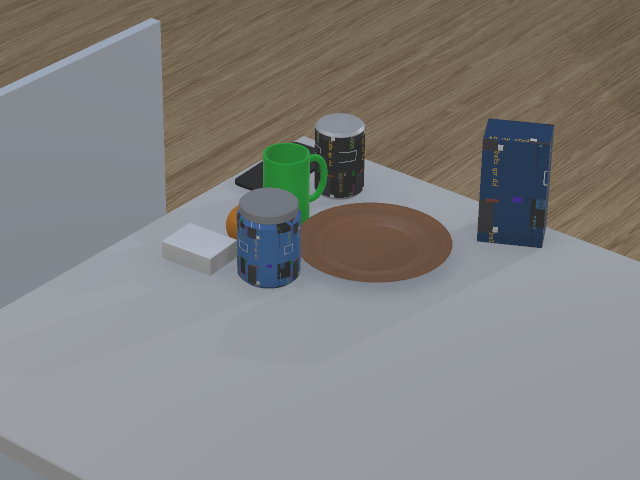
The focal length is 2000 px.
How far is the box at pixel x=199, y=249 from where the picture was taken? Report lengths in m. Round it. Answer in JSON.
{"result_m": 2.8}

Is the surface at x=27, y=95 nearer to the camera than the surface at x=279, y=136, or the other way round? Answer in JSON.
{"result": "surface at x=27, y=95"}

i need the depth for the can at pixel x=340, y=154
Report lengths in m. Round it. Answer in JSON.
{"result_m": 2.9}

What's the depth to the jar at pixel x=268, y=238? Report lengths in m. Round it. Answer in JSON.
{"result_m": 2.7}

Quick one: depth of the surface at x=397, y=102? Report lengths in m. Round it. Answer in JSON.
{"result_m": 4.7}

